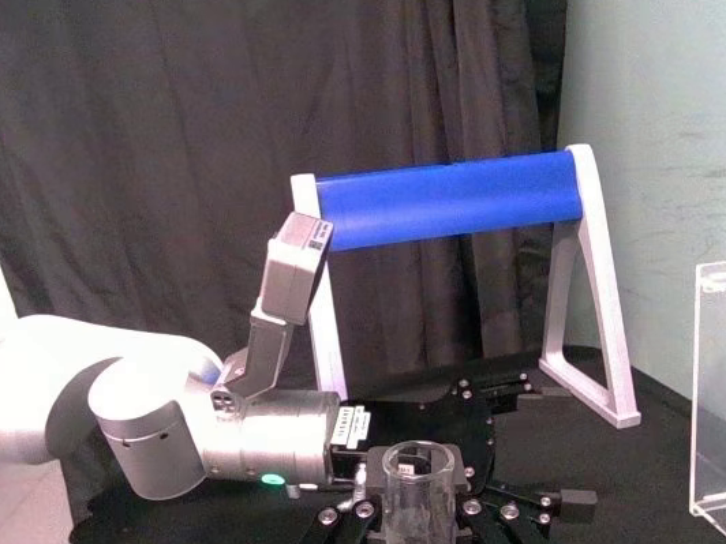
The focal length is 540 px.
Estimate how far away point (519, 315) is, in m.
0.877
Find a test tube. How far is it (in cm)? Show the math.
Position in the image: (420, 495)
Edges: (384, 505), (455, 505)
Size in pixels = 455 - 384 = 71 px
Physical size ≈ 1.9 cm
Depth = focal length × physical size / size in pixels = 540 × 1.9 / 71 = 14.5 cm
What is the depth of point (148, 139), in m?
1.146
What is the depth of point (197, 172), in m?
1.154
